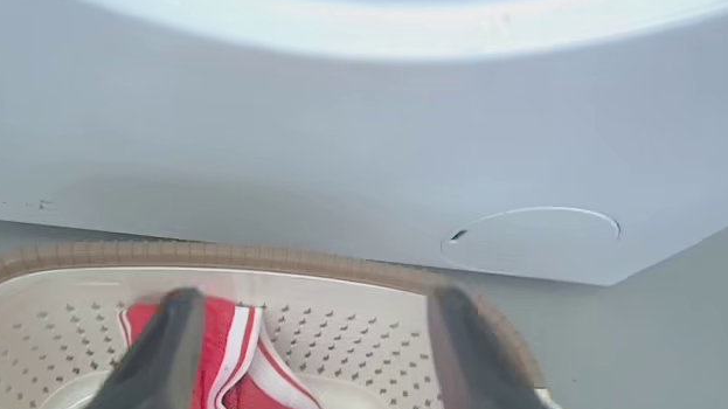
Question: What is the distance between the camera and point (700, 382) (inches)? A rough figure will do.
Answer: Depth: 19 in.

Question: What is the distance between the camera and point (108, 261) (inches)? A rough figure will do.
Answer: Depth: 11 in.

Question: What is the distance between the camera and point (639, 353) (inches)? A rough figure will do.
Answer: Depth: 19 in.

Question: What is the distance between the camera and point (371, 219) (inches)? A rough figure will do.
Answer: Depth: 14 in.

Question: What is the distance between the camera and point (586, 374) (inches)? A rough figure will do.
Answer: Depth: 18 in.

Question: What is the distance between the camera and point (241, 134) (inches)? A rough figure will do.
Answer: Depth: 11 in.

